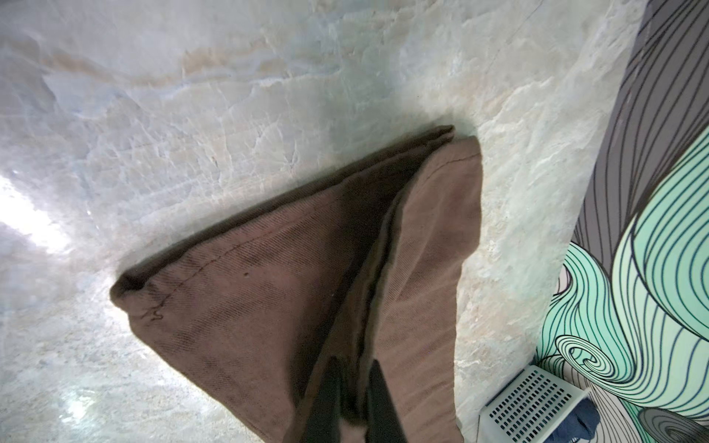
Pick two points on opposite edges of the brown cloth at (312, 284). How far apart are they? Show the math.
True span ≈ 27.3 cm
Opposite edges: (114, 285), (456, 284)
Apparent span = sqrt((456 - 114)^2 + (285 - 284)^2) = 342 px
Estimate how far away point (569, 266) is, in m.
0.458
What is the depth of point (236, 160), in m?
0.123
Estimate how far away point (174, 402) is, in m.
0.166
